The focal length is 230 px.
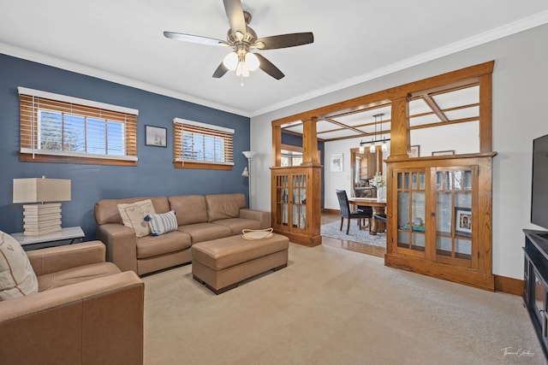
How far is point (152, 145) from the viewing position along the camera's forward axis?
390 cm

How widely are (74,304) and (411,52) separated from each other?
384 centimetres

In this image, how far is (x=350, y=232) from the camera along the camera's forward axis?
525 centimetres

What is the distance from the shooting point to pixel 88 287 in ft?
3.93

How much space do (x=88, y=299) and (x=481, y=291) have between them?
336cm

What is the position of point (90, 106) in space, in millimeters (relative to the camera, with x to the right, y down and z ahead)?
(-2548, -1057, 3260)

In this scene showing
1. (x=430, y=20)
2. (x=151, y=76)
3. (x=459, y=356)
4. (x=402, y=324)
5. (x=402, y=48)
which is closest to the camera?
(x=459, y=356)

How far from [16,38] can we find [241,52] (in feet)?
8.40

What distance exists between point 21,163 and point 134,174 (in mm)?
1208

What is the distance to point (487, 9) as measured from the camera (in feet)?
7.11

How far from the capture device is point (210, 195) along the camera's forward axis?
4453mm

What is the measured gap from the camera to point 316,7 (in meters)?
2.12

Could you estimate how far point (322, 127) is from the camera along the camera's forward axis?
6648 millimetres

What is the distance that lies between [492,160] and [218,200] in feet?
12.9

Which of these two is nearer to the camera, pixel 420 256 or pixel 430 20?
pixel 430 20

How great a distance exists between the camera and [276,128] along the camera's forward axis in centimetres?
491

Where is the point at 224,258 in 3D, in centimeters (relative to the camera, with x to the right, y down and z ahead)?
(-51, 78, 242)

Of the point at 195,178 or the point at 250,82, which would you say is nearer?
the point at 250,82

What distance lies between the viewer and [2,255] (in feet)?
4.11

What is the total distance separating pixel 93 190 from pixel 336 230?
4.64m

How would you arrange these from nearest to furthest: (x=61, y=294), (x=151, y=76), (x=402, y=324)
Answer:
(x=61, y=294) < (x=402, y=324) < (x=151, y=76)

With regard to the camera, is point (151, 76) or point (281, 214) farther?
point (281, 214)

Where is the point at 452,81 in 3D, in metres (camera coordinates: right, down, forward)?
(2.10, -1.19, 2.76)
